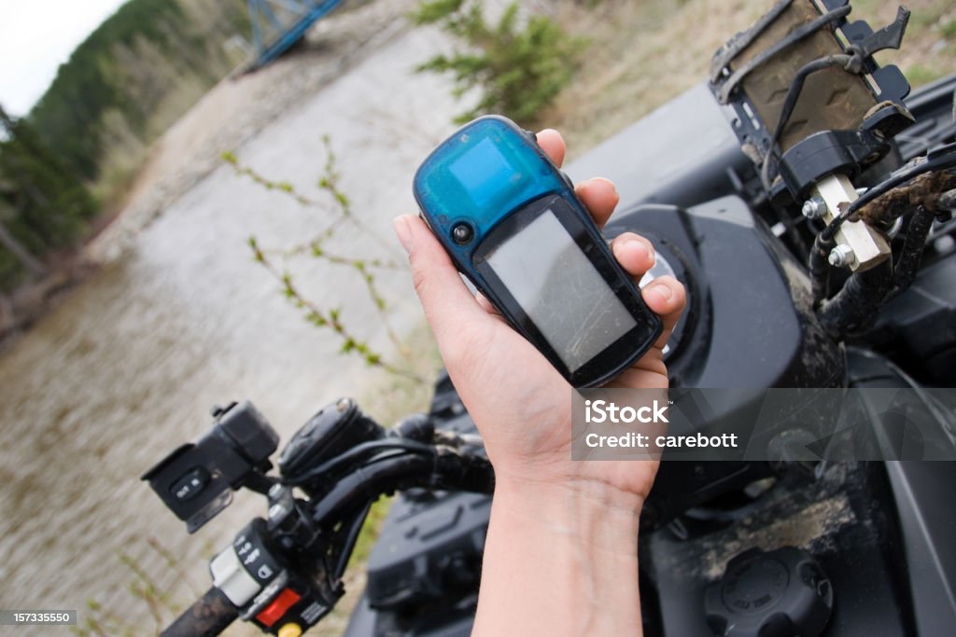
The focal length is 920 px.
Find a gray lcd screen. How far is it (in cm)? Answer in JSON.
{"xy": [561, 291], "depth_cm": 33.2}
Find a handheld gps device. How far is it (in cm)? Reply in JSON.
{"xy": [534, 249], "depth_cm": 33.2}
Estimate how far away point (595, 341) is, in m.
0.33
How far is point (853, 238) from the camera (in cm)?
30.2
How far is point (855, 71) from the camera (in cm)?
31.7
